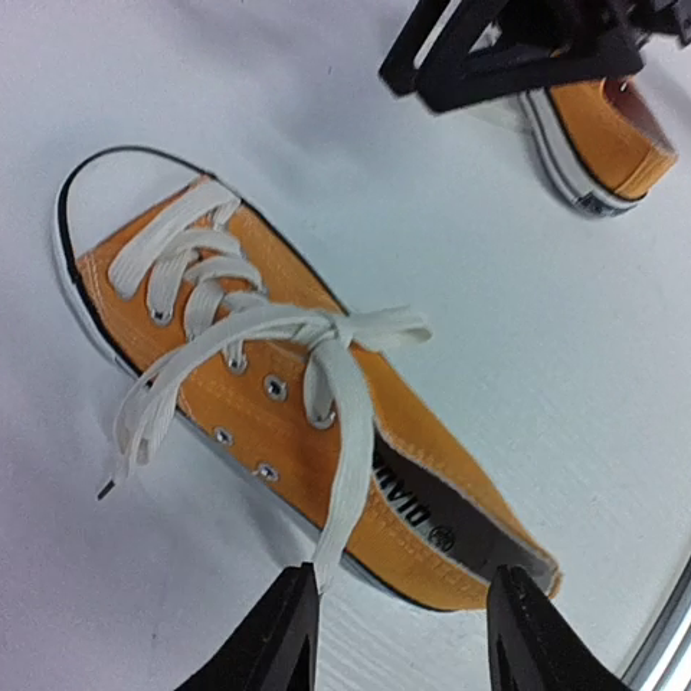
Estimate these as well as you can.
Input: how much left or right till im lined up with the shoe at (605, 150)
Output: right by 11.1 centimetres
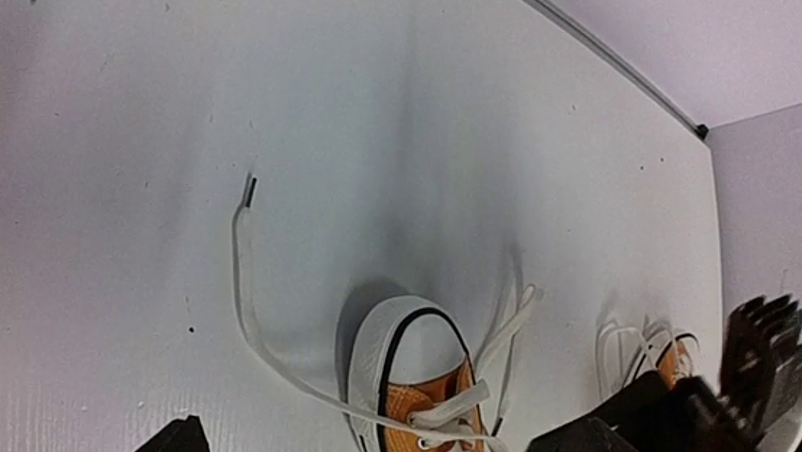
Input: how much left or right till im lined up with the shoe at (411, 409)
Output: right by 1.1 centimetres
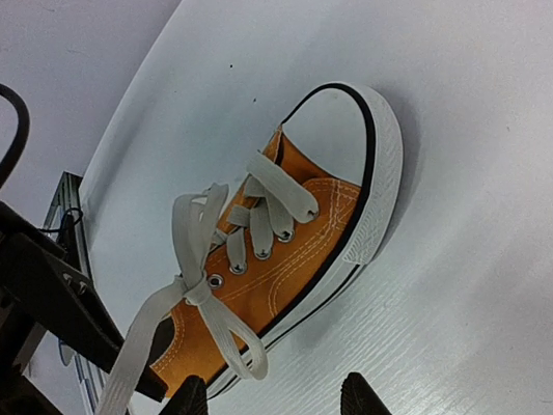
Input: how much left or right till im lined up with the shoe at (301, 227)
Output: right by 1.1 centimetres
